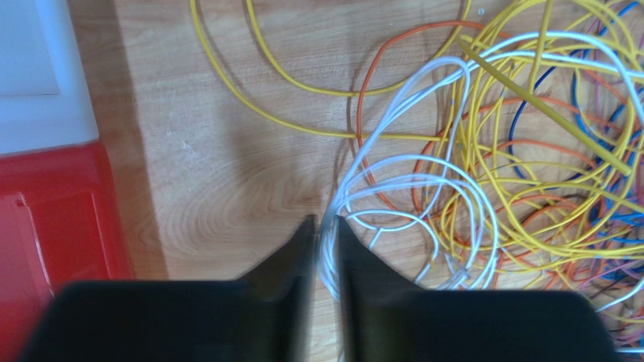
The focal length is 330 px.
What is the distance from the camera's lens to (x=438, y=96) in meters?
0.164

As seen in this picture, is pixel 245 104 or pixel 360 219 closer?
pixel 245 104

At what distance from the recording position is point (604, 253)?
0.607 ft

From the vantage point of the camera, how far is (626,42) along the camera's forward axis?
0.577ft

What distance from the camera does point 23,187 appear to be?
0.326ft

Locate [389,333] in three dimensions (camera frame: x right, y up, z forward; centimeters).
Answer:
(0.9, -2.1, 4.6)

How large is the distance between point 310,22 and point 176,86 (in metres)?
0.064

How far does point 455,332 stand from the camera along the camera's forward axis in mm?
30

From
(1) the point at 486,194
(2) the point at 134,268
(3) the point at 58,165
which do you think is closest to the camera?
(3) the point at 58,165

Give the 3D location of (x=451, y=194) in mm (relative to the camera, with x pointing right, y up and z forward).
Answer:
(70, -6, 183)

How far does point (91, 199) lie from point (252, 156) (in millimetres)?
65

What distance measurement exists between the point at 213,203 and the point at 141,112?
0.164ft

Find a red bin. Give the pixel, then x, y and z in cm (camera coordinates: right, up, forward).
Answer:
(53, 227), at (-9.1, -1.4, 10.7)

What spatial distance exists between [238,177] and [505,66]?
0.478 feet

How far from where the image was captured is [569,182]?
0.192m

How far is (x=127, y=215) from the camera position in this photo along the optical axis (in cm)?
14.9

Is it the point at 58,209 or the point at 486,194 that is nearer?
the point at 58,209

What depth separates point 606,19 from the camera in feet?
0.542
